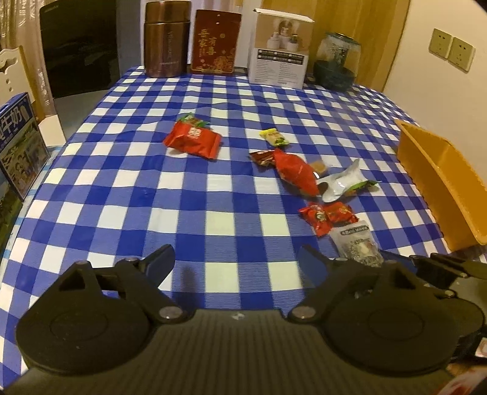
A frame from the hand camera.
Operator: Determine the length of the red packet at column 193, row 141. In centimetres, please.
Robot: I make the red packet at column 193, row 141 about 7 cm.
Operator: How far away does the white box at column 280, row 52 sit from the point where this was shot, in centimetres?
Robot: About 44 cm from the camera.
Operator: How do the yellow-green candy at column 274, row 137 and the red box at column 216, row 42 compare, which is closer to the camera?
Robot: Closer: the yellow-green candy
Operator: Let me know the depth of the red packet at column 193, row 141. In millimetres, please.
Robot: Roughly 272 mm from the viewpoint.
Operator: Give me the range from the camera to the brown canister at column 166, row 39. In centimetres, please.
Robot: The brown canister at column 166, row 39 sits about 41 cm away.
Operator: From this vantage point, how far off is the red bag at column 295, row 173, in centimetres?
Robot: I'd say 23 cm.
